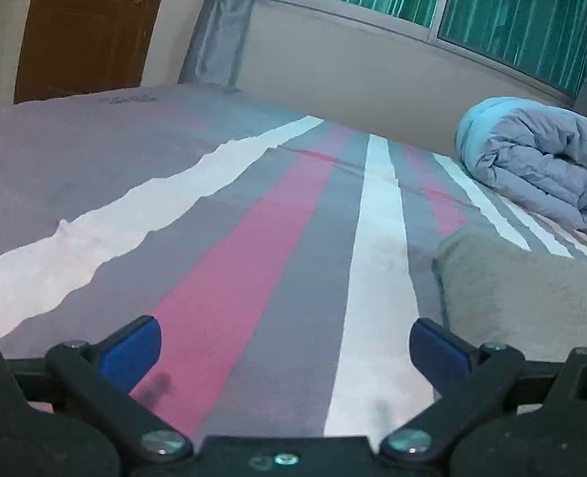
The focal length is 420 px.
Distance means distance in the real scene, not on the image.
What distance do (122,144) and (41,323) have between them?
12.95 inches

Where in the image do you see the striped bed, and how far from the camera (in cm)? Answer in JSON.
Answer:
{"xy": [242, 235], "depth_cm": 32.9}

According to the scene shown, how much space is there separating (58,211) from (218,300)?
0.14 m

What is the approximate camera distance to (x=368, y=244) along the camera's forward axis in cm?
38.4

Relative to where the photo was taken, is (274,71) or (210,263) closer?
(210,263)

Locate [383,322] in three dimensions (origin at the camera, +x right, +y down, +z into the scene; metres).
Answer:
(0.059, 0.055, 0.267)

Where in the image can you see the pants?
(573, 308)

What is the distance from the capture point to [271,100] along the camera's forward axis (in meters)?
1.70

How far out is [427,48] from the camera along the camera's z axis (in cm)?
157.2

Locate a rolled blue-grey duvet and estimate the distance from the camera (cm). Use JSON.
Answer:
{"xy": [562, 167], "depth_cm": 83.2}

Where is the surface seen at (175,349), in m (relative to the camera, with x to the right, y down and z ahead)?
(-0.057, 0.054, 0.191)

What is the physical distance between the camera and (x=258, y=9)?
1.57 m

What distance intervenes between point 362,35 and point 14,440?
1794mm

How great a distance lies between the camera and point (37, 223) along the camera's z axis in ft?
0.82

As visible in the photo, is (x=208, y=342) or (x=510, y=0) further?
(x=510, y=0)

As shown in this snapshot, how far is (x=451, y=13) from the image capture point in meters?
1.56

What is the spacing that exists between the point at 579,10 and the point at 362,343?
213.4 cm

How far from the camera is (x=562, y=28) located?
1.49 metres

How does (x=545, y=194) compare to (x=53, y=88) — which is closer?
(x=545, y=194)

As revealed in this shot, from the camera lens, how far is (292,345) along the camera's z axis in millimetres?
220
